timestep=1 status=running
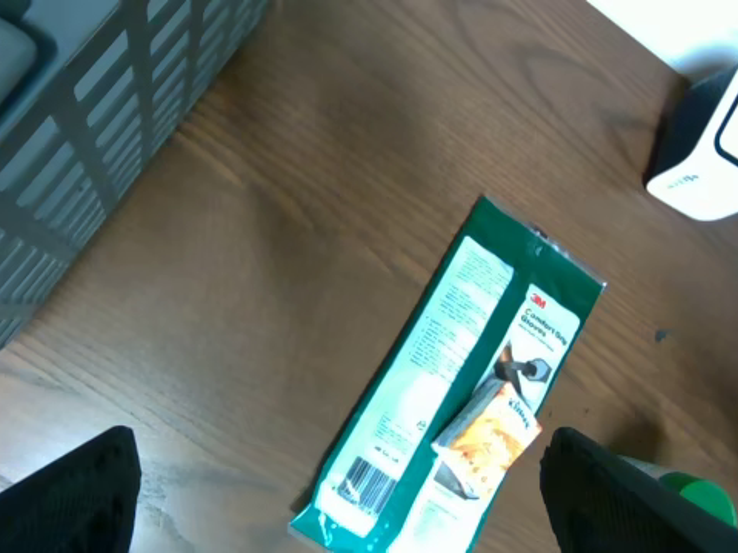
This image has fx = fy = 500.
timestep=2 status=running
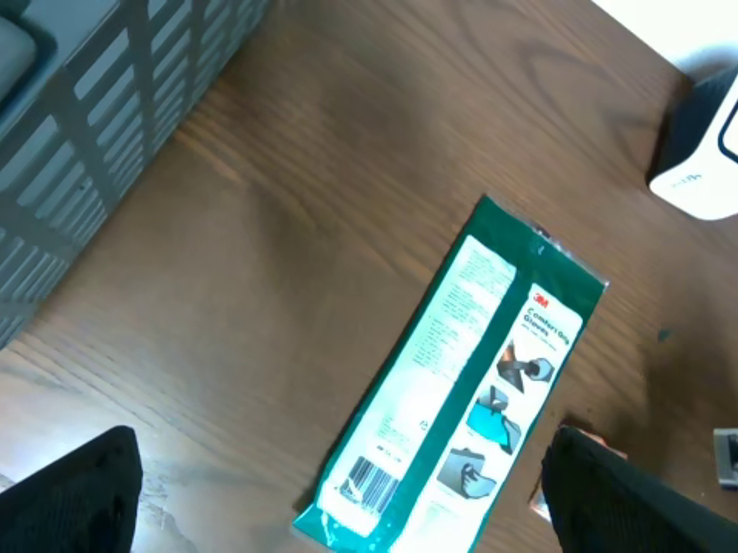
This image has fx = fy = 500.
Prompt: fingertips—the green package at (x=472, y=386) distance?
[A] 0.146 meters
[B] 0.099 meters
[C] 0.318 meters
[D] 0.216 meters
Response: [C] 0.318 meters

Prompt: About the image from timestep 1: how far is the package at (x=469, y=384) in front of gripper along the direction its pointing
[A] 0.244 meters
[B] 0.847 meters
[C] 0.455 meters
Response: [A] 0.244 meters

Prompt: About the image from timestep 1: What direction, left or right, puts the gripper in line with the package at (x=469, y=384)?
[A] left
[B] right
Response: [B] right

